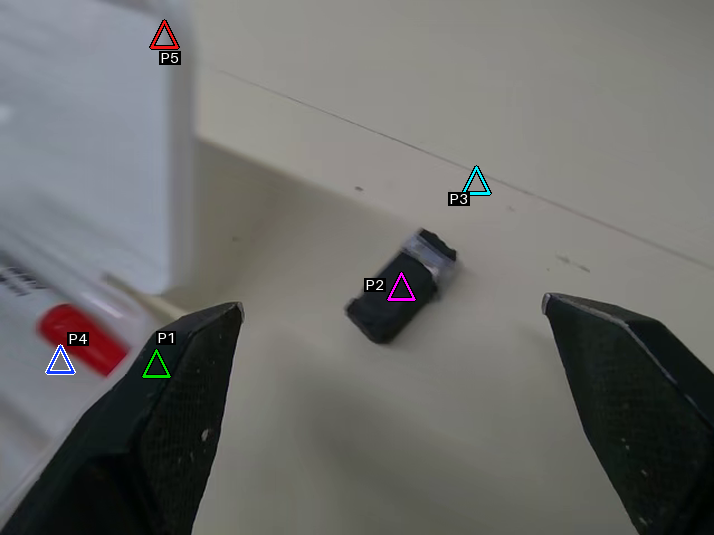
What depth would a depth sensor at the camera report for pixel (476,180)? 0.194 m
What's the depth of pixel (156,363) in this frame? 0.066 m
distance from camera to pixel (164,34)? 0.104 m
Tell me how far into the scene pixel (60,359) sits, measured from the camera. 0.149 m
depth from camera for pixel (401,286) 0.144 m
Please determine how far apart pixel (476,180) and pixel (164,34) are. 0.135 m
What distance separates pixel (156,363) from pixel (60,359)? 0.112 m
